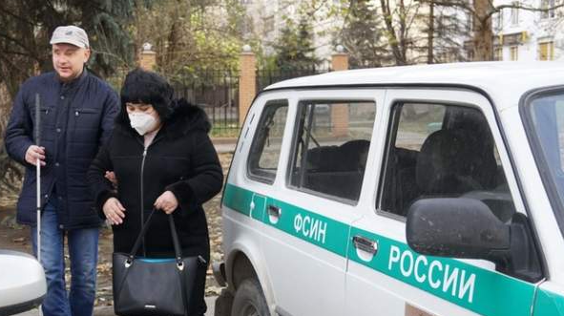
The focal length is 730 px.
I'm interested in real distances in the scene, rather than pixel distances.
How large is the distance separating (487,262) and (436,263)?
260mm

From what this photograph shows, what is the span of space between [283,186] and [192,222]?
0.61m

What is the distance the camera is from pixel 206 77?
23078mm

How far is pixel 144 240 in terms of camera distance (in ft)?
13.4

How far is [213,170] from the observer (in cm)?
414

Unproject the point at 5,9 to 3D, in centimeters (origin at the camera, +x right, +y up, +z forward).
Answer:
(-358, 193, 939)

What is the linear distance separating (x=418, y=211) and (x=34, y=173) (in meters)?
3.00

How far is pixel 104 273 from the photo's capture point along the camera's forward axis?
24.5 feet

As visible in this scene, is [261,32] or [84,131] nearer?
[84,131]

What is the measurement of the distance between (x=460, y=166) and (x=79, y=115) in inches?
103

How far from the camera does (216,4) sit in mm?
32402

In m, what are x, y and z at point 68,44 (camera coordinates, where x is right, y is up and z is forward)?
(-1.29, 0.69, 4.40)

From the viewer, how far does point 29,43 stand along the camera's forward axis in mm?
9515

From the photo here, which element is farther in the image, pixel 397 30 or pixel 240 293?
pixel 397 30

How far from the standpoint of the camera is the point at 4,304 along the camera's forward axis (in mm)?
2049

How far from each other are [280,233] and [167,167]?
2.55 feet

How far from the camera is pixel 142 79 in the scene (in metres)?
4.04

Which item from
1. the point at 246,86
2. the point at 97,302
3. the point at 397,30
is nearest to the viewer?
the point at 97,302

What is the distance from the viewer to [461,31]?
31263mm

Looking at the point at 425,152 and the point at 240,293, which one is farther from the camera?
the point at 240,293

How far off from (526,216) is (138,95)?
241 cm

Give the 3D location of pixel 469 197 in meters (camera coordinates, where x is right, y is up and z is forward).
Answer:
(0.67, -0.14, 2.62)

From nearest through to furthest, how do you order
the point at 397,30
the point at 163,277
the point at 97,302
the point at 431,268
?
the point at 431,268, the point at 163,277, the point at 97,302, the point at 397,30
